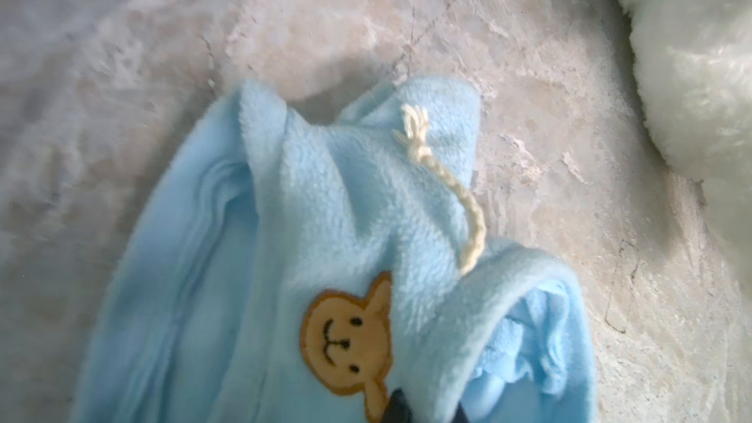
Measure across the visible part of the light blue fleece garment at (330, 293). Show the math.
Actual size ≈ 15.2 cm
Endpoints: (109, 293), (580, 293)
Size in pixels = 580 − 109 = 471 px
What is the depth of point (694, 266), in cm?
26.1
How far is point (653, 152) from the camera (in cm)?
26.3
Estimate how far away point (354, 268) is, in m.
0.10
